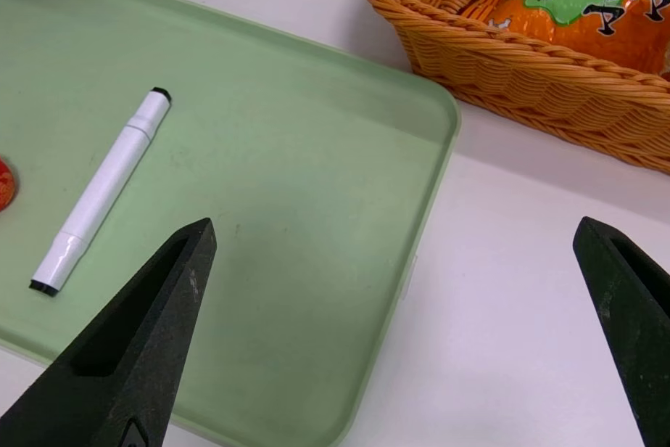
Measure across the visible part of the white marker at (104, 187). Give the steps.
Real size ≈ 15.0 cm
Endpoints: (41, 291), (165, 90)
Apparent size = √((165 − 41)² + (291 − 90)²) = 236 px
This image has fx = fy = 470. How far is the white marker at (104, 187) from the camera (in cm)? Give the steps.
Depth = focal length × real size / apparent size = 470 × 15.0 / 236 = 29.9 cm
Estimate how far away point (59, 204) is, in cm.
29.6
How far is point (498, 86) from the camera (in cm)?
30.8
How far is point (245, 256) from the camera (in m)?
0.288
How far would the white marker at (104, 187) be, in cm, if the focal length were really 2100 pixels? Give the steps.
Depth = focal length × real size / apparent size = 2100 × 15.0 / 236 = 133.5 cm
